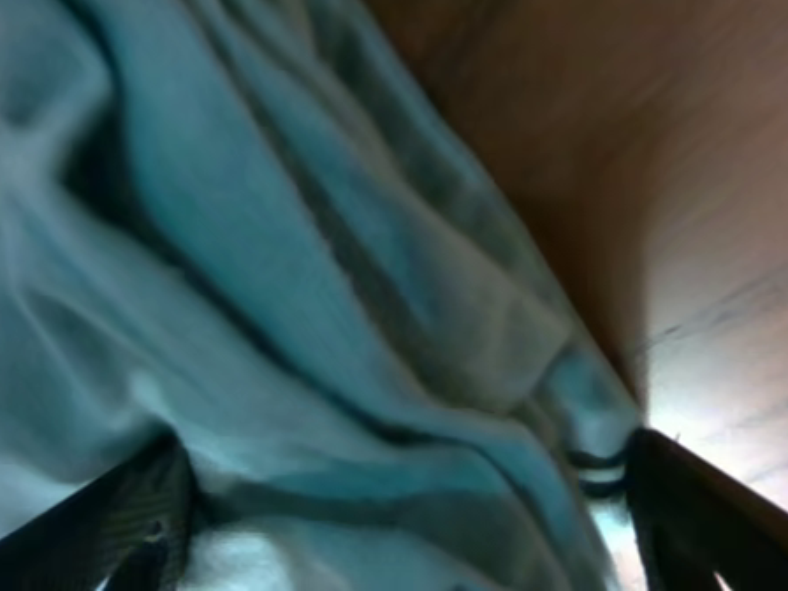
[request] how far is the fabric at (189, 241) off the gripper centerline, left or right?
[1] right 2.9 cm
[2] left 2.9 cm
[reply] [2]
